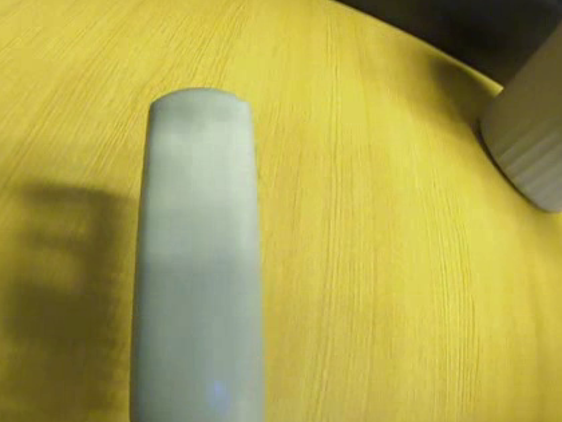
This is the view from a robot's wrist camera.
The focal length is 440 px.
How far is pixel (145, 288) from where the picture was taken? I need it in centimeters. A rough figure will do.
=> 11
Straight-line distance, pixel (320, 335) to pixel (34, 405)? I need it in centimeters. A rough figure will do.
=> 16
distance camera pixel (320, 335)
I need it in centimeters. A rough figure will do.
=> 24
I'd like the distance from the camera to pixel (34, 405). I need it in centimeters. A rough figure will do.
=> 16
Tell me the distance from the camera to pixel (287, 11). I need it in centimeters. A rough figure will do.
=> 47
How far apart are pixel (145, 288) and pixel (308, 316) in real space, point to point? I need it in centimeters. A rough figure will do.
=> 16
